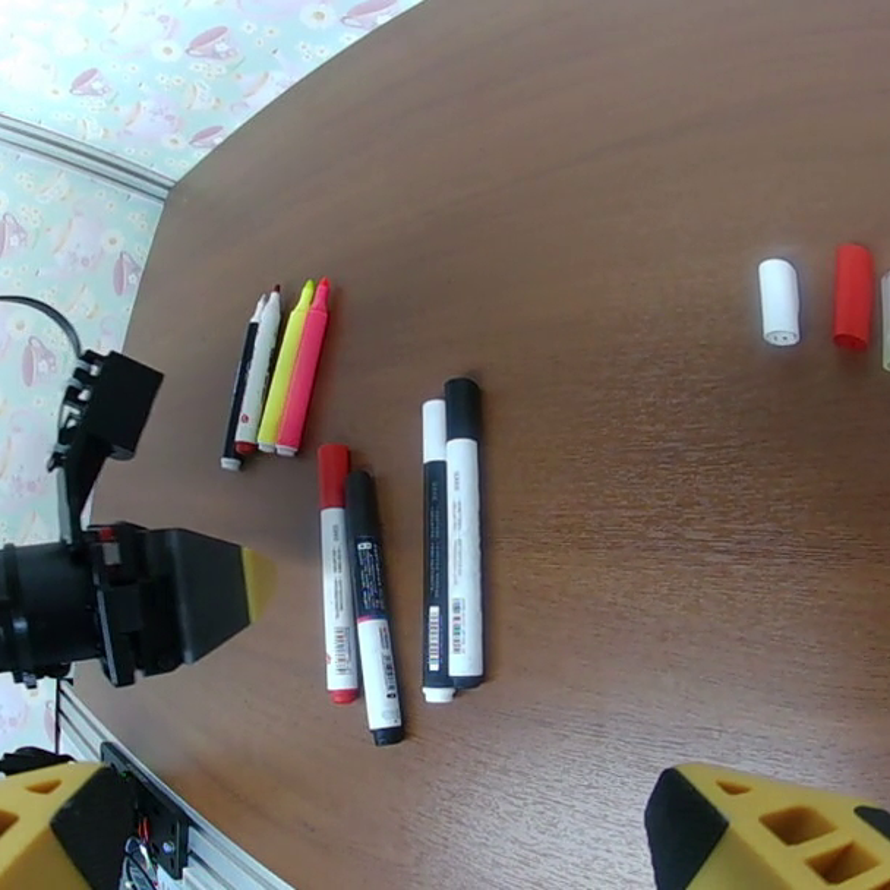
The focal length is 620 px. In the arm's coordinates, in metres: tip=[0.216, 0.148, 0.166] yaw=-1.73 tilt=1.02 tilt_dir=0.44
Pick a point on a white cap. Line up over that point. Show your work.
White cap: pixel (778, 275)
Spot straight below the gripper: (696, 711)
Gap right in the image ≈ 0.065 m
Gap up in the image ≈ 0.152 m
Image right, in the arm's axes = (cos(yaw), sin(yaw)) = (cos(-1.73), sin(-1.73)) = (-0.159, -0.987)
Image up, in the arm's axes = (-sin(yaw), cos(yaw)) = (0.987, -0.159)
Move = gap right × image right + gap up × image up = 0.065 × (-0.159, -0.987) + 0.152 × (0.987, -0.159) = (0.140, -0.088) m
New position = tip + move = (0.216, 0.148) + (0.140, -0.088) = (0.356, 0.060) m
Length of the move = √(0.140² + (-0.088)²) = 0.165 m
Lined up to begin with (within 0.02 m)? 0.165 ≥ 0.02, so no
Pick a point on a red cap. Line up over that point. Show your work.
Red cap: pixel (855, 261)
Spot straight below the gripper: (696, 711)
Gap right in the image ≈ 0.099 m
Gap up in the image ≈ 0.149 m
Image right, in the arm's axes = (cos(yaw), sin(yaw)) = (cos(-1.73), sin(-1.73)) = (-0.159, -0.987)
Image up, in the arm's axes = (-sin(yaw), cos(yaw)) = (0.987, -0.159)
Move = gap right × image right + gap up × image up = 0.099 × (-0.159, -0.987) + 0.149 × (0.987, -0.159) = (0.131, -0.121) m
New position = tip + move = (0.216, 0.148) + (0.131, -0.121) = (0.347, 0.027) m
Length of the move = √(0.131² + (-0.121)²) = 0.178 m
Lined up to begin with (within 0.02 m)? 0.178 ≥ 0.02, so no
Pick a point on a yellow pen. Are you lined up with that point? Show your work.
Yellow pen: pixel (278, 391)
Spot straight below the gripper: (696, 711)
Gap right in the image ≈ -0.241 m
Gap up in the image ≈ 0.202 m
Image right, in the arm's axes = (cos(yaw), sin(yaw)) = (cos(-1.73), sin(-1.73)) = (-0.159, -0.987)
Image up, in the arm's axes = (-sin(yaw), cos(yaw)) = (0.987, -0.159)
Move = gap right × image right + gap up × image up = -0.241 × (-0.159, -0.987) + 0.202 × (0.987, -0.159) = (0.238, 0.206) m
New position = tip + move = (0.216, 0.148) + (0.238, 0.206) = (0.454, 0.354) m
Length of the move = √(0.238² + 0.206²) = 0.315 m
Lined up (within 0.02 m)? 0.315 ≥ 0.02, so no
